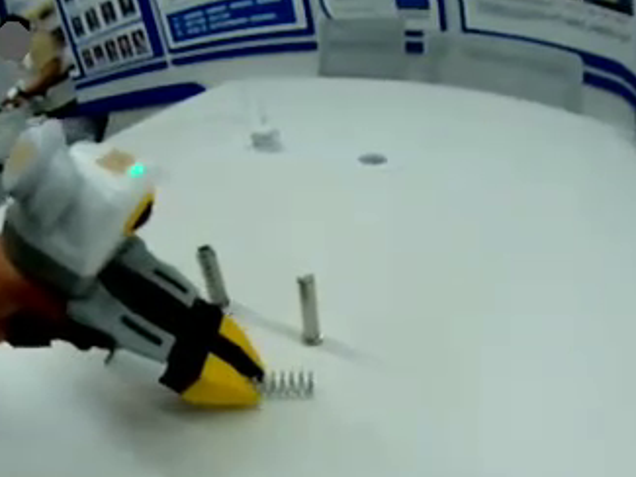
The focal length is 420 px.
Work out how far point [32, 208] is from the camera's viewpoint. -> The depth is 0.148 m.
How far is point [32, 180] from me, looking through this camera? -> The camera is 0.143 m from point [32, 180].
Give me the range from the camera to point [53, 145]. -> I'd say 0.150 m.
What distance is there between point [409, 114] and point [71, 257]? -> Estimated: 0.720 m.
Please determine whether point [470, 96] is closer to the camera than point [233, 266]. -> no
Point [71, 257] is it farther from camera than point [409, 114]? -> no
